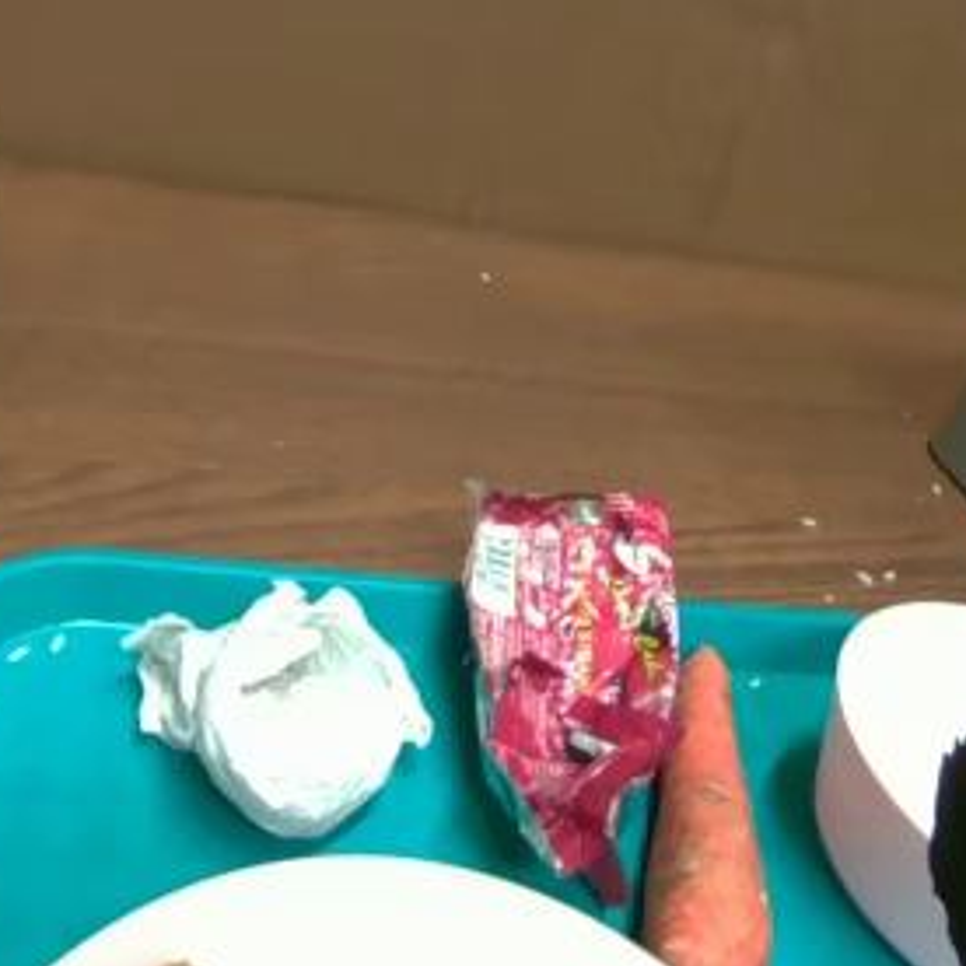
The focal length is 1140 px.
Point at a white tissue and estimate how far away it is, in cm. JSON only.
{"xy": [274, 691], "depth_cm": 28.2}
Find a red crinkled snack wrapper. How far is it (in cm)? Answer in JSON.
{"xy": [572, 568], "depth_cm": 34.6}
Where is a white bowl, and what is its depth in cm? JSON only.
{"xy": [950, 670], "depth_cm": 33.8}
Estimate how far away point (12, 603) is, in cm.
31.4
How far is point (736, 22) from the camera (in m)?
0.612
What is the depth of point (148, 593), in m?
0.330
